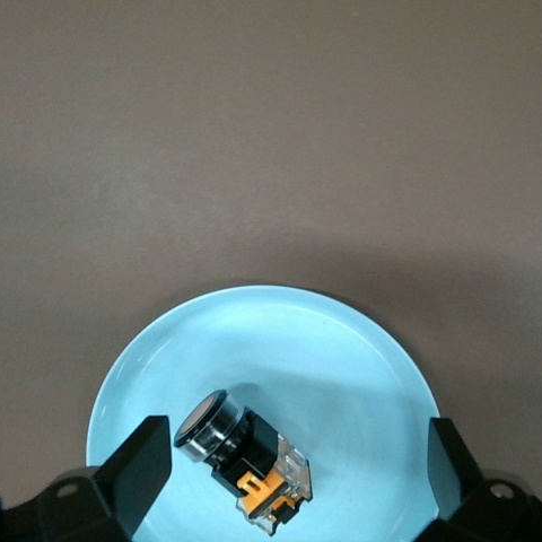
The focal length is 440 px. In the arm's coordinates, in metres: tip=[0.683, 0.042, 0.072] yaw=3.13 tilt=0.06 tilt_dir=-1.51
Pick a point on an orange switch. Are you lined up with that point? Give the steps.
Orange switch: at (243, 461)
Spot straight below the gripper: (308, 387)
Offset right in the picture: about -0.030 m
Offset up in the picture: about -0.026 m
Picture right, in the arm's axes = (cos(yaw), sin(yaw)) = (cos(3.13), sin(3.13)) = (-1.000, 0.012)
Picture up, in the arm's axes = (-sin(yaw), cos(yaw)) = (-0.012, -1.000)
Move = offset right * picture right + offset up * picture up = -0.030 * (-1.000, 0.012) + (-0.026) * (-0.012, -1.000) = (0.030, 0.026) m
Goal = tip + move = (0.683, 0.042) + (0.030, 0.026) = (0.713, 0.068) m
Length of the move = sqrt(0.030^2 + 0.026^2) = 0.040 m
Lined up (within 0.02 m)? 0.040 >= 0.02, so no
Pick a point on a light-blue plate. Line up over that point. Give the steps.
Light-blue plate: at (323, 361)
Spot straight below the gripper: (308, 387)
Offset right in the picture: about 0.009 m
Offset up in the picture: about 0.014 m
Picture right, in the arm's axes = (cos(yaw), sin(yaw)) = (cos(3.13), sin(3.13)) = (-1.000, 0.012)
Picture up, in the arm's axes = (-sin(yaw), cos(yaw)) = (-0.012, -1.000)
Move = offset right * picture right + offset up * picture up = 0.009 * (-1.000, 0.012) + 0.014 * (-0.012, -1.000) = (-0.009, -0.014) m
Goal = tip + move = (0.683, 0.042) + (-0.009, -0.014) = (0.674, 0.028) m
Length of the move = sqrt((-0.009)^2 + (-0.014)^2) = 0.017 m
Lined up before the move (within 0.02 m)? 0.017 < 0.02, so yes
